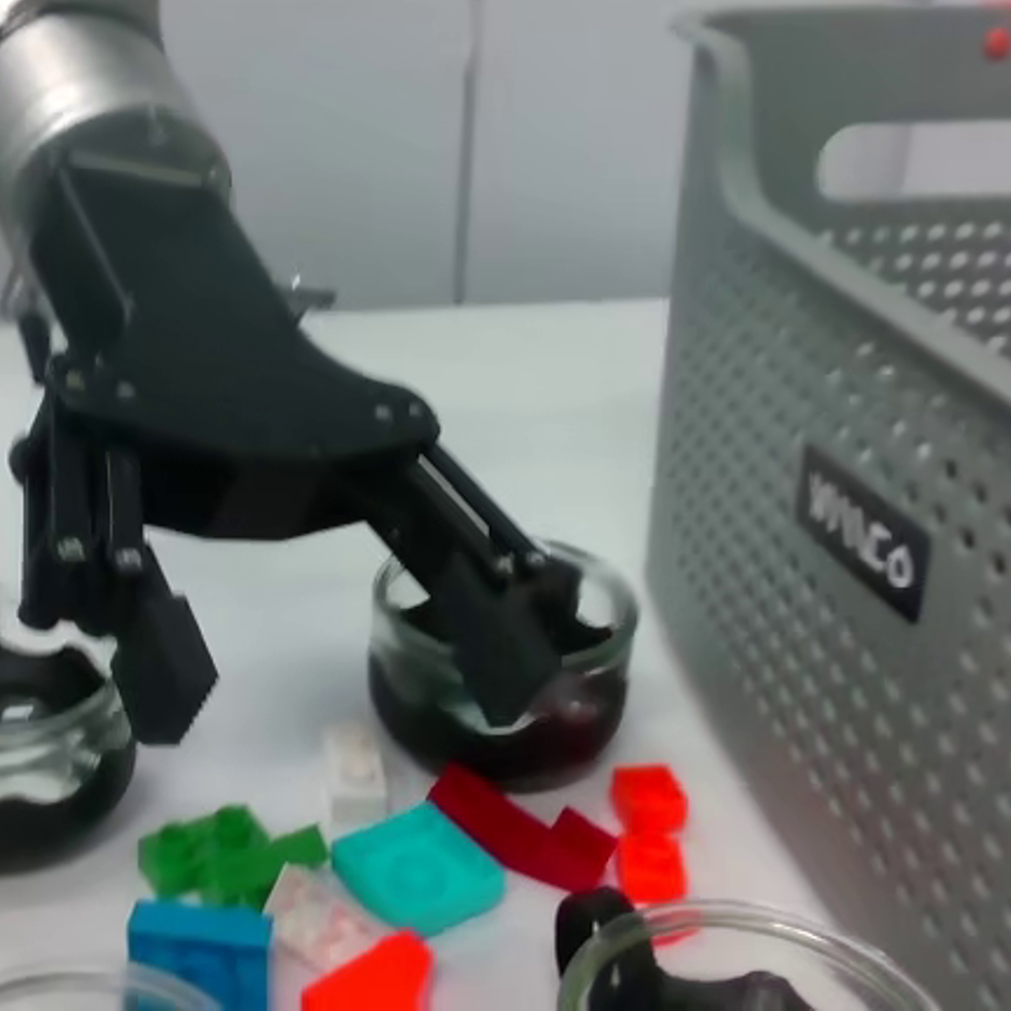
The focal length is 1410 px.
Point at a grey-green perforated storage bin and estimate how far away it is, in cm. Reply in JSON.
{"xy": [841, 553], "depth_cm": 33.1}
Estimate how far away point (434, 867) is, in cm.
35.8
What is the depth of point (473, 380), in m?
0.66
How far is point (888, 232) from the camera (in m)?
0.47
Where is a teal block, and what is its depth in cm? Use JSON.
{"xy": [415, 869], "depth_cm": 35.7}
